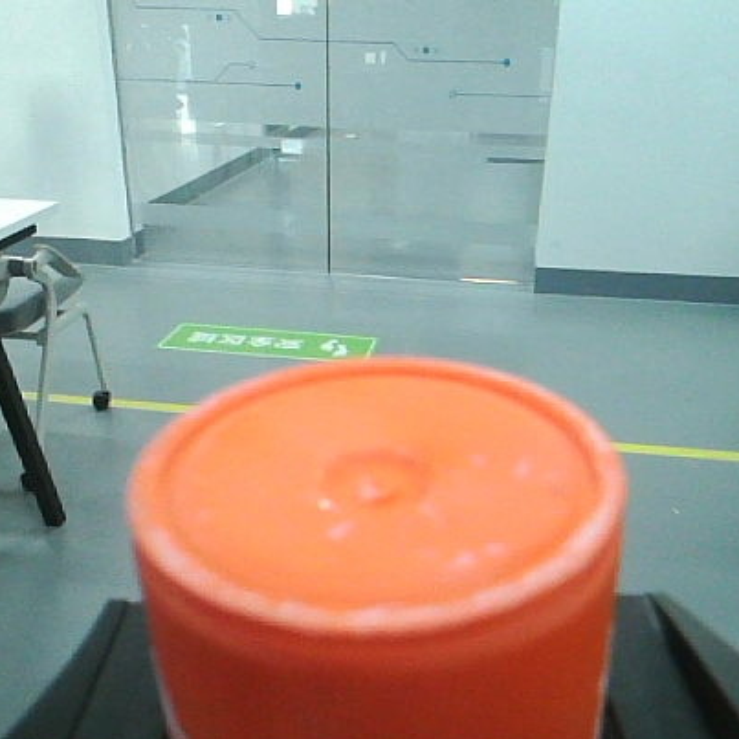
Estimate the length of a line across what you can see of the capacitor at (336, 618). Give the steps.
True size ≈ 4.0 cm
Edges: (147, 618), (615, 618)
Size in the image = 615 − 147 = 468 px
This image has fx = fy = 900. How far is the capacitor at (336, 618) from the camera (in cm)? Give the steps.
Depth = focal length × true size / size in the image = 900 × 4.0 / 468 = 7.7 cm
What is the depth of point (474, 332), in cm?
346.4
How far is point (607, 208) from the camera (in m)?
3.84
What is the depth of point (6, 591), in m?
1.89
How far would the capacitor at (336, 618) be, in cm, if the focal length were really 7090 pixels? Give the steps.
Depth = focal length × true size / size in the image = 7090 × 4.0 / 468 = 60.6 cm
